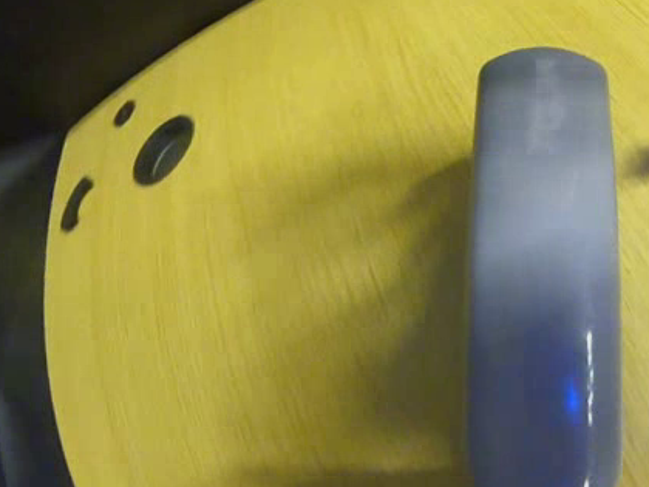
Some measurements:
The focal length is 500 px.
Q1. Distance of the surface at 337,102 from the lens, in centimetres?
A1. about 25.3 centimetres

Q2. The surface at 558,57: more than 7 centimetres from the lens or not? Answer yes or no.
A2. yes

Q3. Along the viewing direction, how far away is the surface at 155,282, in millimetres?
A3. about 274 millimetres

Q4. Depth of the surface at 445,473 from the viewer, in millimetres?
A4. about 160 millimetres

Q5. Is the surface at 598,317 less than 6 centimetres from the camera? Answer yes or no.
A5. no

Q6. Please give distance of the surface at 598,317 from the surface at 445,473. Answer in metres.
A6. about 0.103 metres

